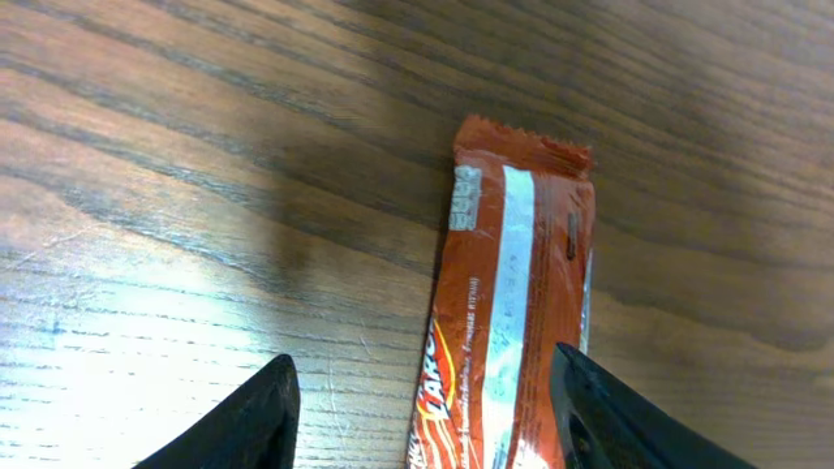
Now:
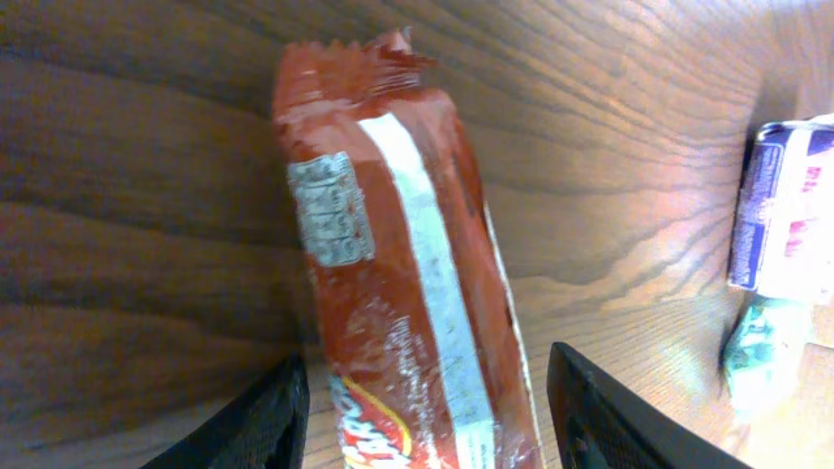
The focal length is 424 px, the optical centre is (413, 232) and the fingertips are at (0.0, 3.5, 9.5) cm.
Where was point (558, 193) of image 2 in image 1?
[760, 263]
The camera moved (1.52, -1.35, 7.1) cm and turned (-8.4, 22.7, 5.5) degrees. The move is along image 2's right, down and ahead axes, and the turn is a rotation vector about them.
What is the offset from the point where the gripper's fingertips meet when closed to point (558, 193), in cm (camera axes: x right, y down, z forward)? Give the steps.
Match in image 1: (760, 263)
Lens distortion: small, but the shift is too small to rely on once the turn is undone
Estimated depth ≈ 15.6 cm
Right of the camera = (x - centre x) · depth / focal length = (558 - 413) · 15.6 / 424 = 5.3 cm
Down from the camera = (y - centre y) · depth / focal length = (193 - 232) · 15.6 / 424 = -1.4 cm
From the fingertips = (right, down, depth) - fingertips = (5.3, -1.4, 15.6) - (0.0, 3.5, 9.5) = (5.3, -4.9, 6.1) cm
Would the fingertips close on that exact spot? no
